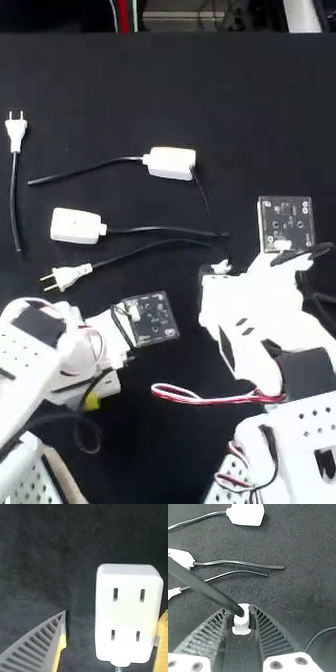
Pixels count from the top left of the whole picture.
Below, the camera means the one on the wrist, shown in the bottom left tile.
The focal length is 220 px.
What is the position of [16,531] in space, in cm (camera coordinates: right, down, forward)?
(-3.7, -3.1, 12.4)

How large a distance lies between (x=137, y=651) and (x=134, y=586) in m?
0.04

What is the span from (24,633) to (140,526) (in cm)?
9.4

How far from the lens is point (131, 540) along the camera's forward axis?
4.61 inches

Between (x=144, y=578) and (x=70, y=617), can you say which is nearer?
(x=144, y=578)

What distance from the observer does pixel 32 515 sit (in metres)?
0.12

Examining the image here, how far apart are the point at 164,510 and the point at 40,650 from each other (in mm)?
89

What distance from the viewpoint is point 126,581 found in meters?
0.10

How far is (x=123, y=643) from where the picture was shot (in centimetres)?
11.4

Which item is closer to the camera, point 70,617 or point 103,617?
point 103,617

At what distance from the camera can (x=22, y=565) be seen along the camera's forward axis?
0.13m

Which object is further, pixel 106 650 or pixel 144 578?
pixel 106 650

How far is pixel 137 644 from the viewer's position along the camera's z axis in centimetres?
11.3

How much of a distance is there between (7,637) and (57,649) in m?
0.05

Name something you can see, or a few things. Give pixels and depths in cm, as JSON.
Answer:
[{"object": "white outlet socket", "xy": [129, 606], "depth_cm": 10.2}]

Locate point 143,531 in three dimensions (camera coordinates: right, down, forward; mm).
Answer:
(31, -29, 115)

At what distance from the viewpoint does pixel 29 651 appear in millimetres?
96

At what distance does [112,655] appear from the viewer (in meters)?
0.12
